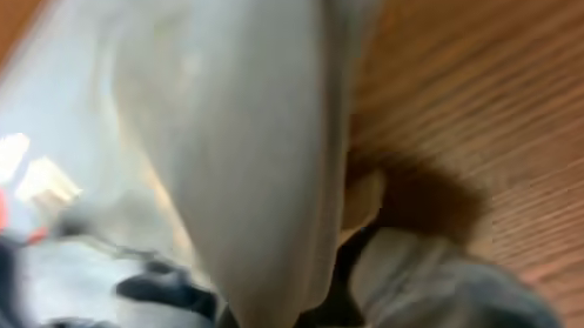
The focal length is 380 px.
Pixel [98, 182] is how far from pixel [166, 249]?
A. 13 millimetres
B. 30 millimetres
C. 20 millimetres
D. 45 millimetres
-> D
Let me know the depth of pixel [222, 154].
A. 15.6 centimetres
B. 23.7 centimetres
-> A
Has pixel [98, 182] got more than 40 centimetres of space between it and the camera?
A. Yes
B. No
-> B
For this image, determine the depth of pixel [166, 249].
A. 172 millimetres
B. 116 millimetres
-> A
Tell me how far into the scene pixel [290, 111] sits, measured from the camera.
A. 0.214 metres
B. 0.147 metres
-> B
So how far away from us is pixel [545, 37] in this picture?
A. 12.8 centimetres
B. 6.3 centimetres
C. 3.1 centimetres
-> A
